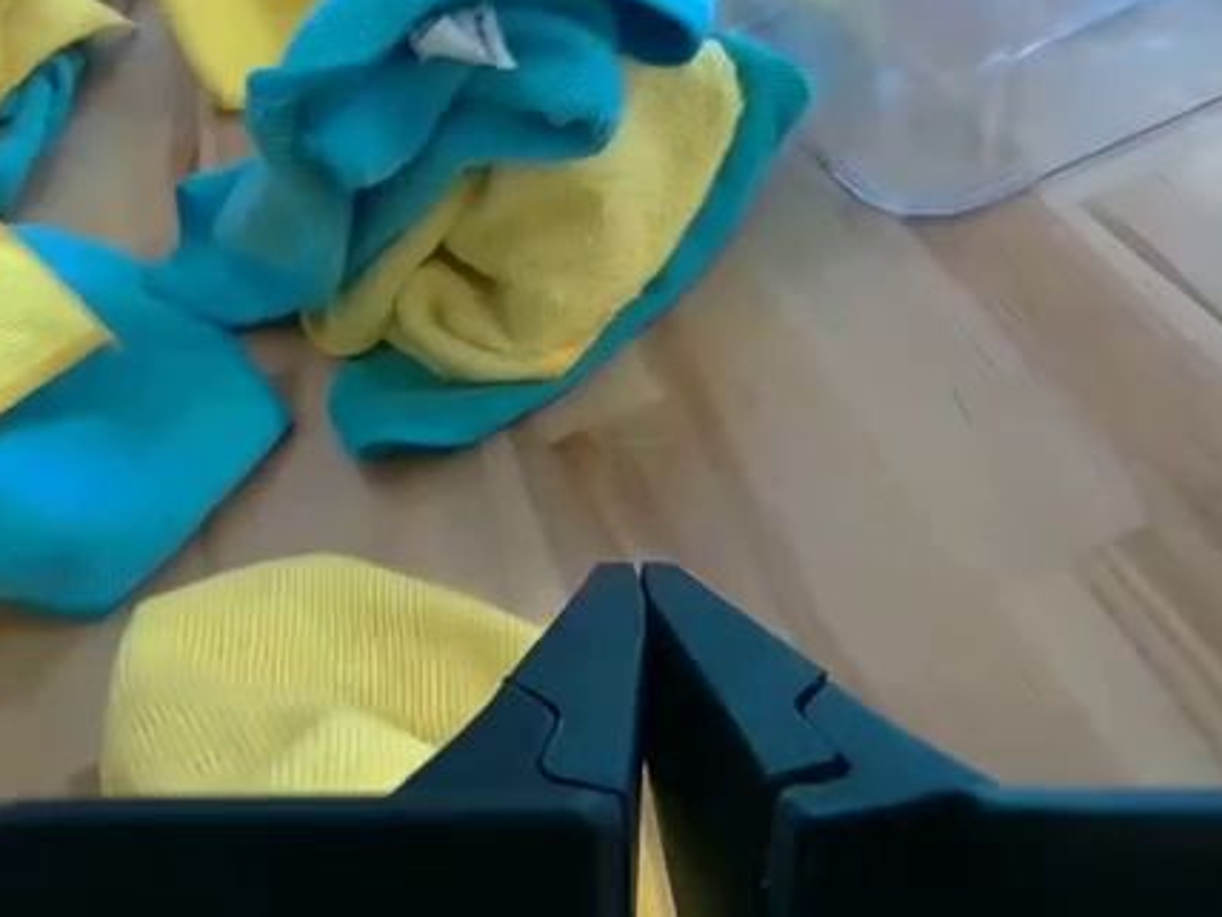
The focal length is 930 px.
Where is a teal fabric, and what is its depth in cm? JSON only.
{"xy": [58, 509], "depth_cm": 25.1}
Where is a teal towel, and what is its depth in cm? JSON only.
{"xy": [375, 118], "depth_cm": 20.8}
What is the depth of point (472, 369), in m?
0.263
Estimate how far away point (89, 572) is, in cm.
25.2
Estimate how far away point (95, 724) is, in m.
0.237
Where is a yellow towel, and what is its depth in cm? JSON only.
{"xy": [495, 289], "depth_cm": 26.2}
